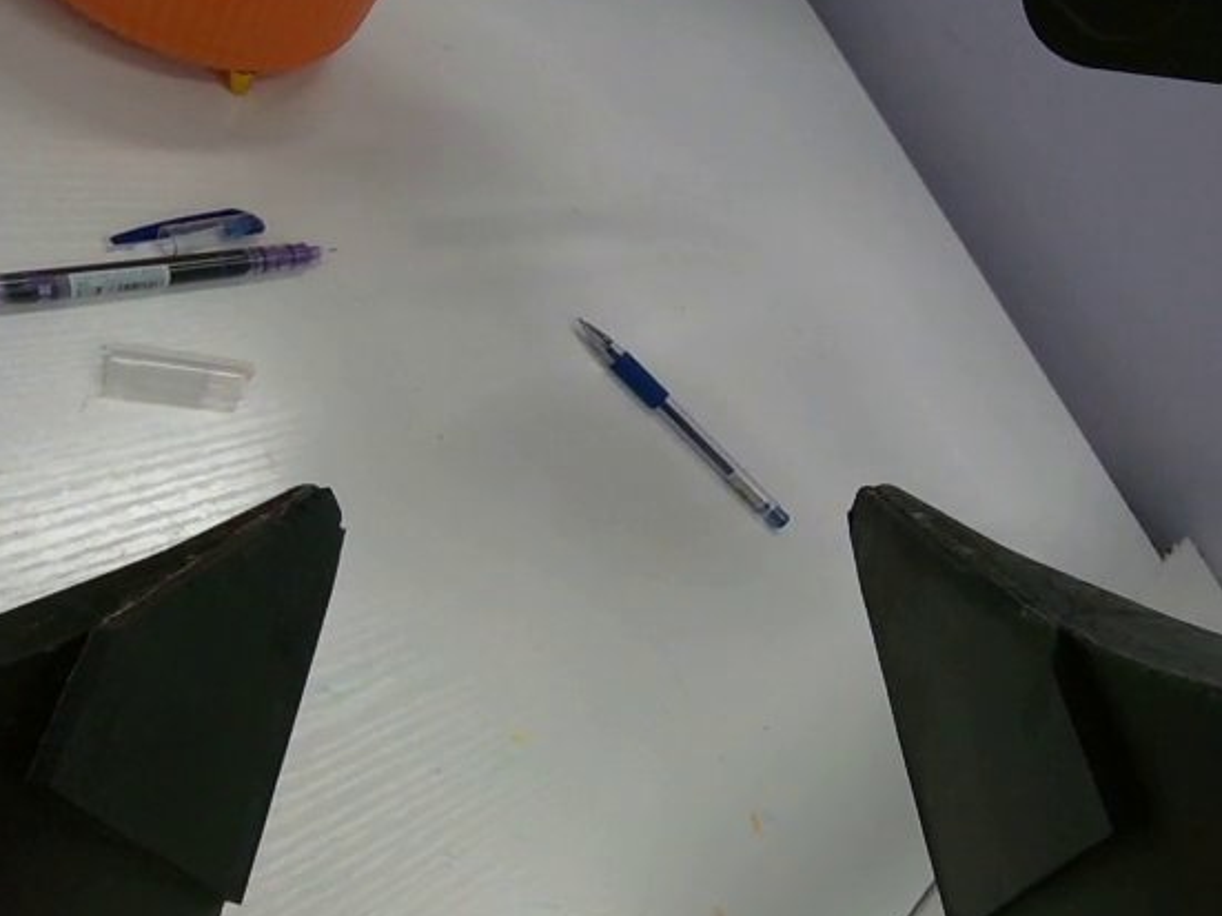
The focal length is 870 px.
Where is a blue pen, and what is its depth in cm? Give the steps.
Location: (633, 373)
Endpoints: (577, 318), (782, 524)
Size in pixels = √((782 - 577)² + (524 - 318)²) = 291 px
Real size ≈ 13.8 cm
Distance from the camera = focal length × real size / size in pixels = 870 × 13.8 / 291 = 41.3 cm
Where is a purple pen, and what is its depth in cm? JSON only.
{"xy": [116, 278], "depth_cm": 27.4}
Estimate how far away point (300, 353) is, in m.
0.306
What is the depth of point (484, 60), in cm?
45.1
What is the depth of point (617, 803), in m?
0.298
